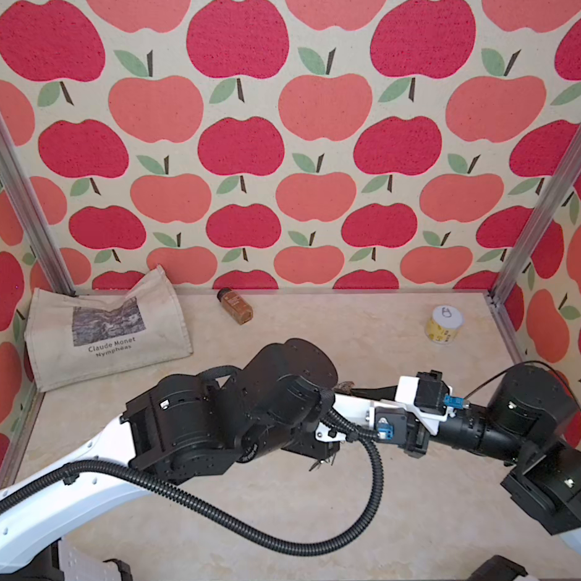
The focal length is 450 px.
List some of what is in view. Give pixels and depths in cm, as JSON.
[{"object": "small amber bottle", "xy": [234, 303], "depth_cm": 116.0}]
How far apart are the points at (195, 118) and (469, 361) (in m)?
0.83
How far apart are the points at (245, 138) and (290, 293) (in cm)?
44.3
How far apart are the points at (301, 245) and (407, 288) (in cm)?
33.9
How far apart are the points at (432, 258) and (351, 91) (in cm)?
49.7
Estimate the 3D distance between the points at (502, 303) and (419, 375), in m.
0.89
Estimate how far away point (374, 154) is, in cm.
99.9
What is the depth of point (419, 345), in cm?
112.2
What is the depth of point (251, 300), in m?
1.22
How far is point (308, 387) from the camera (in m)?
0.36
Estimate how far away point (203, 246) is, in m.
1.18
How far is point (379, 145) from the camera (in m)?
0.98
